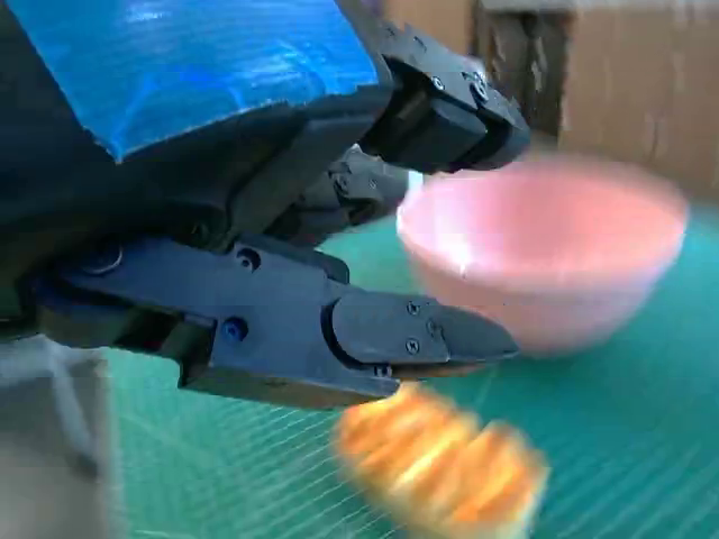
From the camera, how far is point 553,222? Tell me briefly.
Estimated at 15.4 inches.

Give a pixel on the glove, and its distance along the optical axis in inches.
I can't answer that: there isn't a glove in the photo.

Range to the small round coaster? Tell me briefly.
I don't see the small round coaster anywhere in the frame.

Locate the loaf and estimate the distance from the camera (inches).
444,467, 8.7 inches

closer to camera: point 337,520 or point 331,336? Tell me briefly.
It looks like point 331,336 is nearer.

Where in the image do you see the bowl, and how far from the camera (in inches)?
552,253, 15.3 inches

